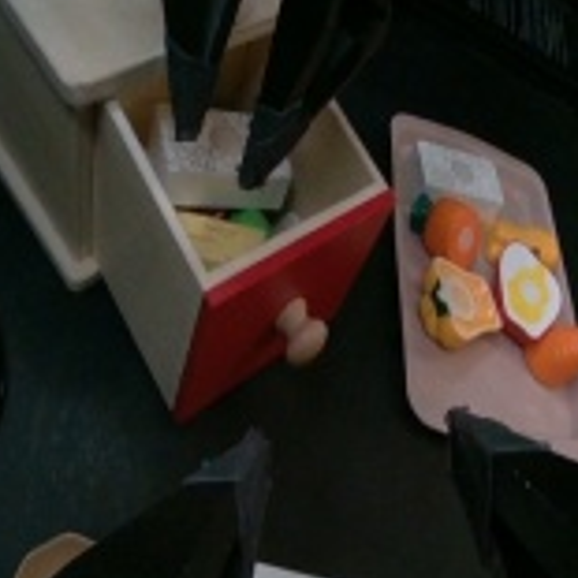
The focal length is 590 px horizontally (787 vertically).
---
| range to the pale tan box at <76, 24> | 10 inches. |
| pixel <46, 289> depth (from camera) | 13 inches. |
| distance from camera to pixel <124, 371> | 12 inches. |
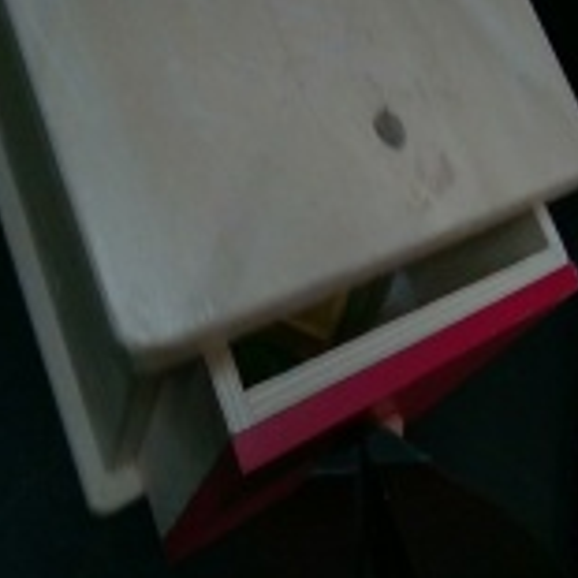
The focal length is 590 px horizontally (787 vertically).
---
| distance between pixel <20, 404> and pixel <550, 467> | 9 inches. |
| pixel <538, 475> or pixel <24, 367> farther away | Pixel <538, 475>. |
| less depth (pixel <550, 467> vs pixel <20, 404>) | Pixel <20, 404>. |
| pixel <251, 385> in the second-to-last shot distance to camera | 13 inches. |
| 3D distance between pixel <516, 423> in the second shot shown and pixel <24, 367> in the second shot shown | 8 inches. |
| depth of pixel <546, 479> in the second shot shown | 10 inches. |
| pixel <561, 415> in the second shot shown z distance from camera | 11 inches. |
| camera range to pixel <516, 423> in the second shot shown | 11 inches. |
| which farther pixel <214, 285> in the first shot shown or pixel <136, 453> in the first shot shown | Pixel <136, 453> in the first shot shown. |
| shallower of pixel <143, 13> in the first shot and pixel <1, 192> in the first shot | Pixel <143, 13> in the first shot. |
